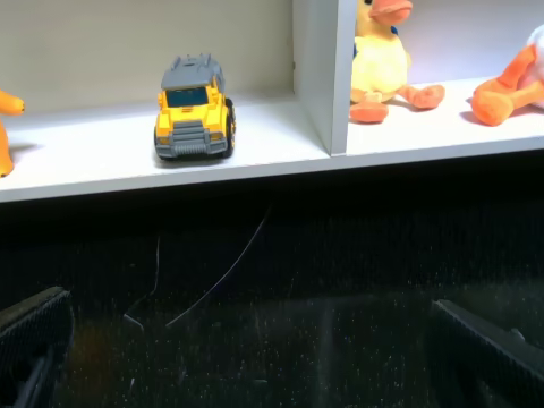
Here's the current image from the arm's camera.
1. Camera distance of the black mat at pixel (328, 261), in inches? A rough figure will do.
13
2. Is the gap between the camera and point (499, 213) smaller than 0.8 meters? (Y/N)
Y.
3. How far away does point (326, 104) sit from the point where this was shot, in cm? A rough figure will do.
29
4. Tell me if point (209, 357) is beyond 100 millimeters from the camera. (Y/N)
Y.
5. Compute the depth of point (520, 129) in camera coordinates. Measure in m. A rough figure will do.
0.32
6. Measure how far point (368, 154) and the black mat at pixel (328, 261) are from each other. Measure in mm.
98
